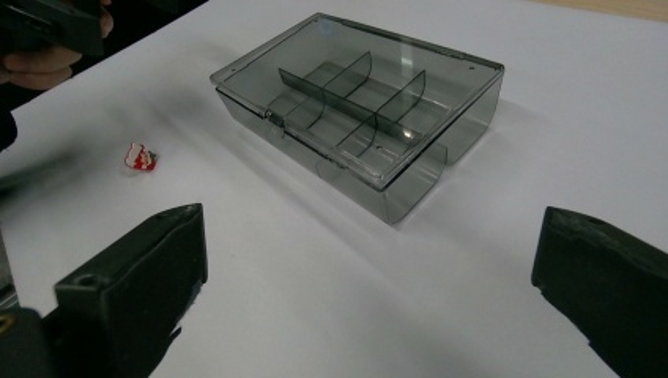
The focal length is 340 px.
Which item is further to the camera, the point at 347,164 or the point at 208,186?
the point at 208,186

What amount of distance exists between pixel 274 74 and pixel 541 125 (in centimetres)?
22.1

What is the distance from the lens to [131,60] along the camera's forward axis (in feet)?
1.517

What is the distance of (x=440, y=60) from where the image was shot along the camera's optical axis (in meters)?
0.246

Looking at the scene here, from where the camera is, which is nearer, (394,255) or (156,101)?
(394,255)

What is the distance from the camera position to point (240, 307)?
210 millimetres

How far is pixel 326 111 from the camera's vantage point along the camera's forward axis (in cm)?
29.0

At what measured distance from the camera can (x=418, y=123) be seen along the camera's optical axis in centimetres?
26.2

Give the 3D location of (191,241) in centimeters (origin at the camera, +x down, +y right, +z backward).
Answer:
(1.2, -3.2, -7.7)

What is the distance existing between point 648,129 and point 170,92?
430mm

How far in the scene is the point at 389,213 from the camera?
204 mm

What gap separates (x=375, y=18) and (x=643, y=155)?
285mm

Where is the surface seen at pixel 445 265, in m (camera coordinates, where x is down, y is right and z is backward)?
(0.044, 0.064, -0.197)

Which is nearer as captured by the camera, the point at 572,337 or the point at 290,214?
the point at 572,337

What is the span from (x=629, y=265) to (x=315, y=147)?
16.8cm

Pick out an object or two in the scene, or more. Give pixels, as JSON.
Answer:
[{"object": "box", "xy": [371, 111]}]

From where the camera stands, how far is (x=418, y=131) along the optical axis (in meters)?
0.256

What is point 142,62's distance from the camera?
0.453 m
